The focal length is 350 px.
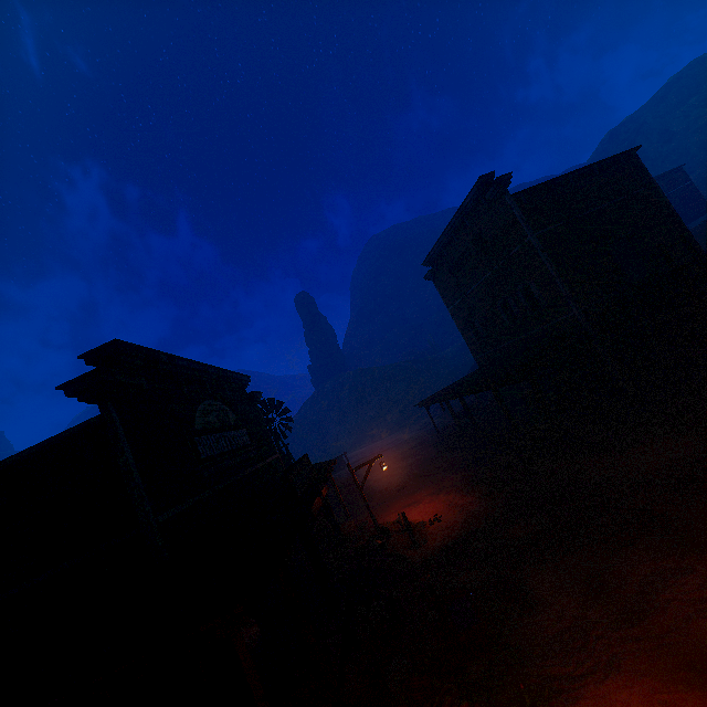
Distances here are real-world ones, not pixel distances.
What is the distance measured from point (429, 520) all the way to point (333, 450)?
49.2 meters

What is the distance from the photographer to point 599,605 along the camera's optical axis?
671 centimetres

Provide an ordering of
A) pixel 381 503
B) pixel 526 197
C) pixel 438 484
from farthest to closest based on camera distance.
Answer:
pixel 381 503
pixel 438 484
pixel 526 197

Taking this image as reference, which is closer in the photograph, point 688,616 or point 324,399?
point 688,616

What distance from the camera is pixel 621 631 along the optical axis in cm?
602

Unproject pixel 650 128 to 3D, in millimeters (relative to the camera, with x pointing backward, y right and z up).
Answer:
(-68812, 57738, 43760)

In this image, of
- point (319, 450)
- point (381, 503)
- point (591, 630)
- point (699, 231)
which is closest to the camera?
point (591, 630)

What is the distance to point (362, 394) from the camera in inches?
2608

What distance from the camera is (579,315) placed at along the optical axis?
15.7 meters

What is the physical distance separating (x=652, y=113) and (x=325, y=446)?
9322 centimetres

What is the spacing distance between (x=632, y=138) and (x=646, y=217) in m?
79.4

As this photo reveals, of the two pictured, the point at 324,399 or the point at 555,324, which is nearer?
the point at 555,324

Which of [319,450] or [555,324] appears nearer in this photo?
[555,324]

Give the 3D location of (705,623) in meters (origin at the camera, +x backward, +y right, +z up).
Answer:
(-5.50, 5.47, -4.20)

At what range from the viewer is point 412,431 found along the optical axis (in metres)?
44.8

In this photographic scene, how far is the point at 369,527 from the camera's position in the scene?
1695cm

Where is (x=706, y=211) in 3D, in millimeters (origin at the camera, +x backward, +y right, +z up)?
(-40688, 40624, 16339)

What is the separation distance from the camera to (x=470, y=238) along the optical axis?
20.4 meters

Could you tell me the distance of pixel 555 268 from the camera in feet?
52.6

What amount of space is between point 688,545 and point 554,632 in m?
3.32

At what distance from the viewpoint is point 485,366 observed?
2433cm

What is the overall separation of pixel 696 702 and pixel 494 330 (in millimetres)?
18818

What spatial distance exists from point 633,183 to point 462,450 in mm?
17034
